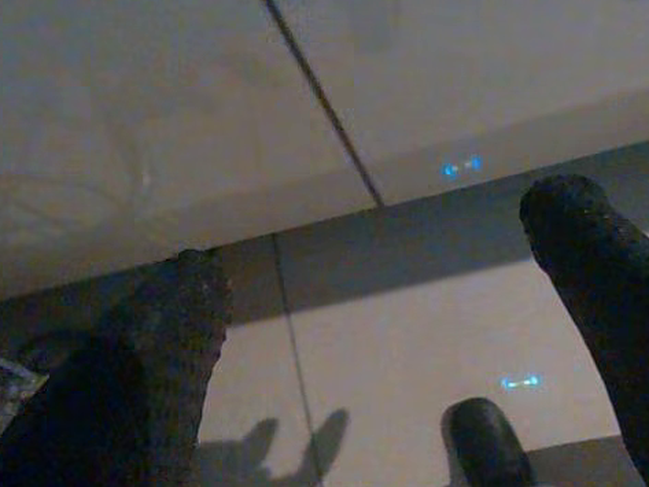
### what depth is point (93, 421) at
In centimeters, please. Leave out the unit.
6.5

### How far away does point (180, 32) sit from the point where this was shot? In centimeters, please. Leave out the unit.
23.2

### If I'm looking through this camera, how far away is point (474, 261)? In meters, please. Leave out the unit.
0.622

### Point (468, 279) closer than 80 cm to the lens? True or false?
true

